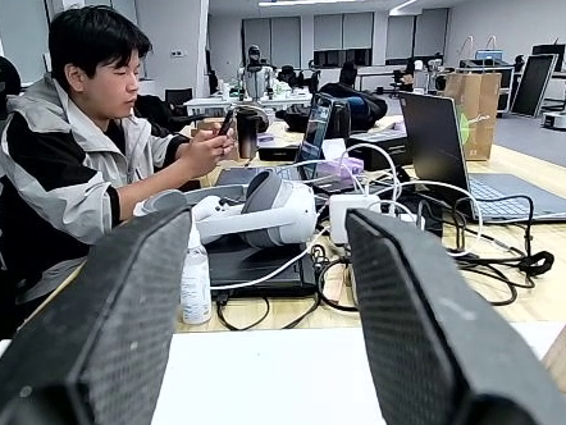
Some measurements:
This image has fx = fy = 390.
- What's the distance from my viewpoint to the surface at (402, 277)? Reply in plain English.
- Measured from the camera, the surface at (402, 277) is 0.066 m away.
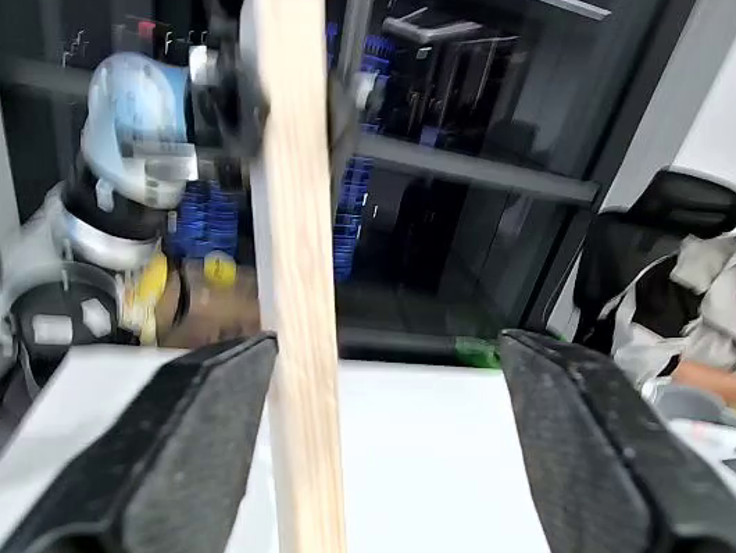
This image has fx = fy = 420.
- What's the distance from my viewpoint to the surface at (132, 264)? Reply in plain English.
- Measured from the camera, the surface at (132, 264) is 0.294 m away.
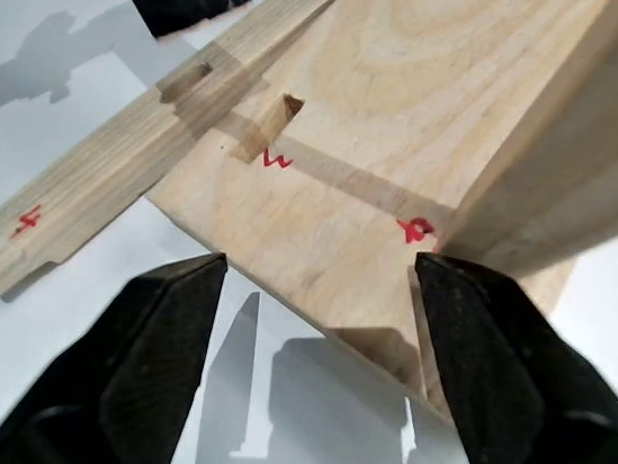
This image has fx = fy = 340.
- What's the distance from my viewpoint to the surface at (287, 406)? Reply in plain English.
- Measured from the camera, the surface at (287, 406) is 0.121 m away.
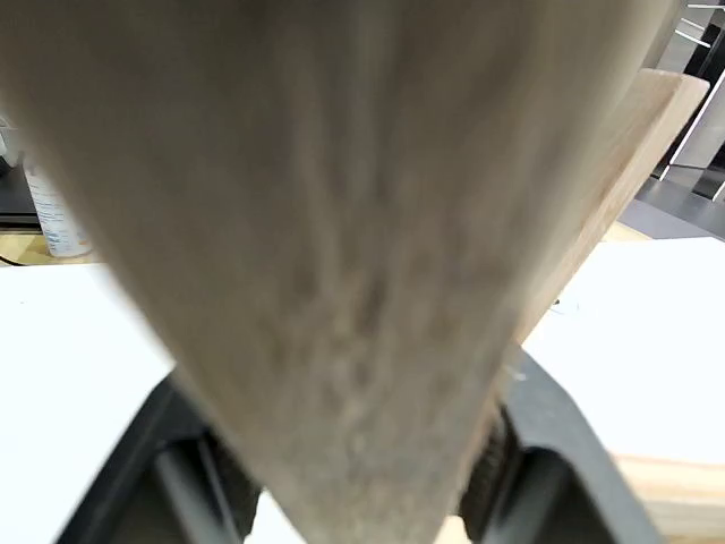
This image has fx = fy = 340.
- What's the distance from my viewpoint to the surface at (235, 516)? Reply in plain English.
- Measured from the camera, the surface at (235, 516) is 0.063 m away.
